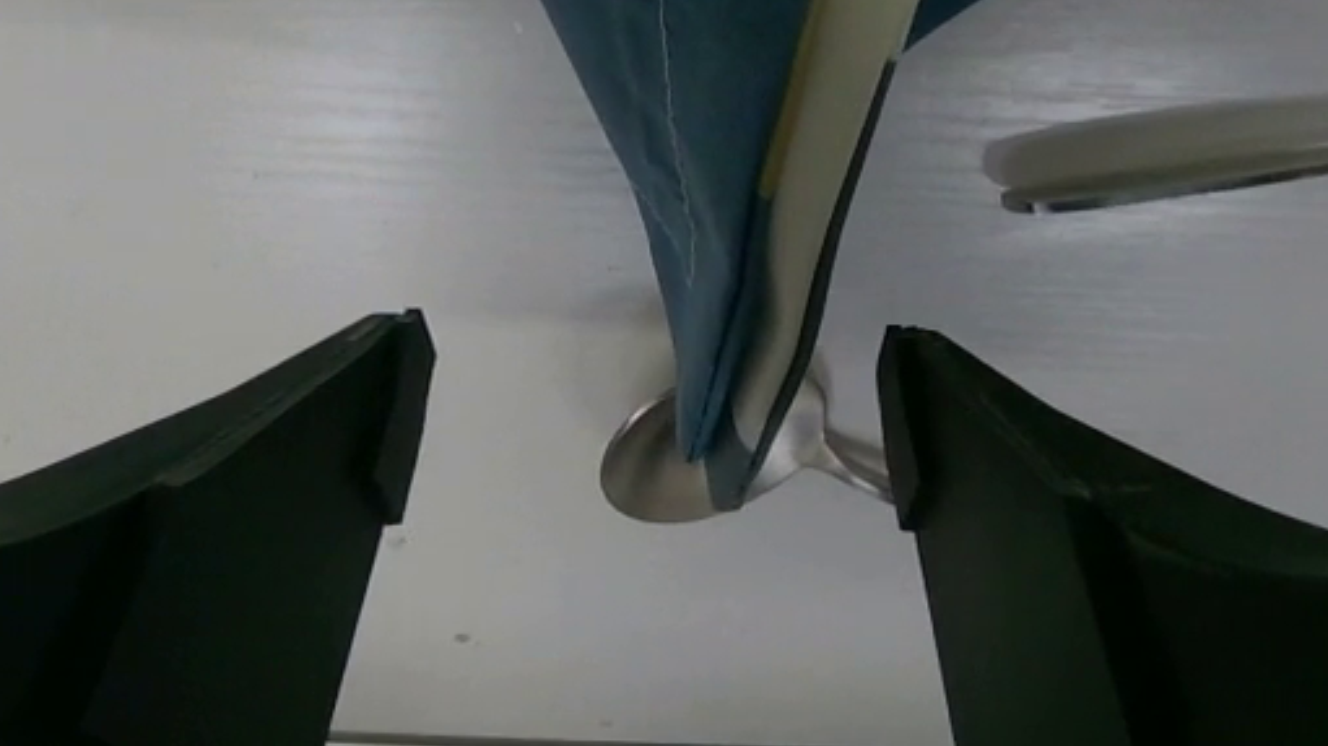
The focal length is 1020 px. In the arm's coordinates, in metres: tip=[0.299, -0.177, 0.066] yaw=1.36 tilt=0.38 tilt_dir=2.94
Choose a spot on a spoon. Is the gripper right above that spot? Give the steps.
Spoon: at (651, 482)
Where the gripper would land: (660, 182)
Error right in the picture ≈ -0.002 m
Error up in the picture ≈ -0.062 m
Picture right, in the arm's axes = (cos(yaw), sin(yaw)) = (cos(1.36), sin(1.36)) = (0.209, 0.978)
Picture up, in the arm's axes = (-sin(yaw), cos(yaw)) = (-0.978, 0.209)
Move = error right × picture right + error up × picture up = -0.002 × (0.209, 0.978) + (-0.062) × (-0.978, 0.209) = (0.060, -0.015) m
Goal = tip + move = (0.299, -0.177) + (0.060, -0.015) = (0.359, -0.192) m
Distance to move = √(0.060² + (-0.015)²) = 0.062 m
Lined up (within 0.02 m)? 0.062 ≥ 0.02, so no
